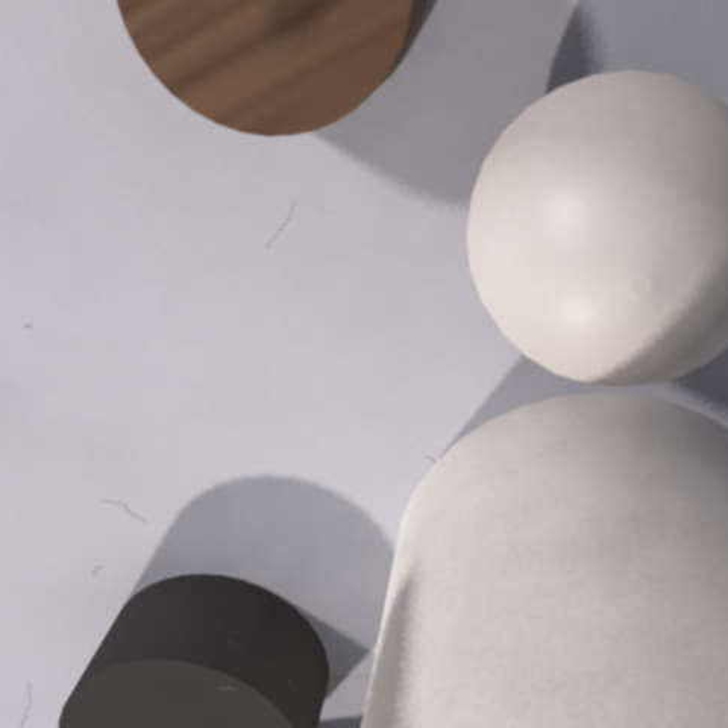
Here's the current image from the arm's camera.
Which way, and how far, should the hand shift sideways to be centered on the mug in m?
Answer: 0.027 metres right
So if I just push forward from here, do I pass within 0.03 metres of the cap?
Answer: no
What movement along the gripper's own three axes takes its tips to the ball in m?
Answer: 0.020 metres right, then 0.033 metres up, then 0.022 metres forward
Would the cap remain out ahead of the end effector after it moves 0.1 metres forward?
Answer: no
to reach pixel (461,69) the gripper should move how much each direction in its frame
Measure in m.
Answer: 0.001 metres right, then 0.046 metres up, then 0.065 metres forward
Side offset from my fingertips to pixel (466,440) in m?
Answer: 0.003 metres right
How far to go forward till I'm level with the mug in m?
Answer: ~0.015 metres
